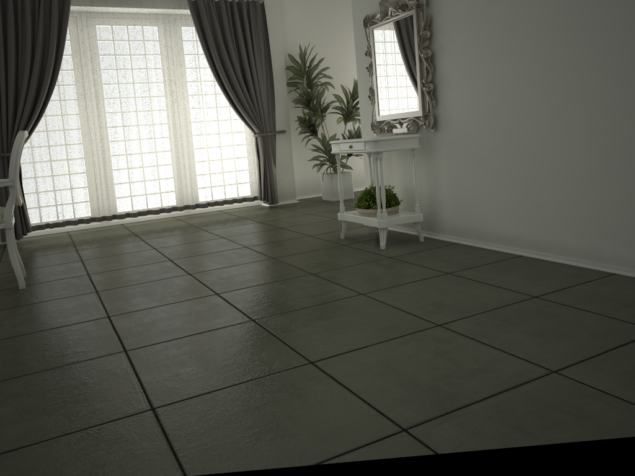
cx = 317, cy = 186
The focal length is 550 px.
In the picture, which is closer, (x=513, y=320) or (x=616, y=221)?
(x=513, y=320)

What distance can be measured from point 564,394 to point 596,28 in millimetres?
2000

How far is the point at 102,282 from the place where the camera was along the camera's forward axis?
12.0 feet

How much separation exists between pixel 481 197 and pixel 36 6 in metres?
4.89

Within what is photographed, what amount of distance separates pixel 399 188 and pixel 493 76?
135 centimetres

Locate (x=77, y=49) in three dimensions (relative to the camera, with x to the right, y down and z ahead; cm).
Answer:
(-264, -150, 602)

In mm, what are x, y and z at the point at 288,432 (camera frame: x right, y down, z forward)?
(-85, 714, 1583)

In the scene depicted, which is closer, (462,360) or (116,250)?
(462,360)

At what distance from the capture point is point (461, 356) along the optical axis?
2.01 m

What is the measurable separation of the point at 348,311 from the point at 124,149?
4477 mm

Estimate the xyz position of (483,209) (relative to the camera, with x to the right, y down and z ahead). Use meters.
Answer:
(1.13, 0.16, 3.73)

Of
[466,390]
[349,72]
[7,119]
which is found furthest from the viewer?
[349,72]

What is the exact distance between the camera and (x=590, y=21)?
9.44 ft

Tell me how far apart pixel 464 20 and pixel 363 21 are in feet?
3.72

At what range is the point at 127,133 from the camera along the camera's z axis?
6248mm

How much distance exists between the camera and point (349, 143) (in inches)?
164

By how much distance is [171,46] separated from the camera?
6.48 meters

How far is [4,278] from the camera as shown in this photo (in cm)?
403

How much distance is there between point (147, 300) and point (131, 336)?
0.61 metres

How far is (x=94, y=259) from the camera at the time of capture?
14.7 ft

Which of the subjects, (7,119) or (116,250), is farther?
(7,119)

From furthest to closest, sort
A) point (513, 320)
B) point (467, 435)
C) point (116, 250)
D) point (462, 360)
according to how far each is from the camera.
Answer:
1. point (116, 250)
2. point (513, 320)
3. point (462, 360)
4. point (467, 435)

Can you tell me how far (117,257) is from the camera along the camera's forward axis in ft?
14.7
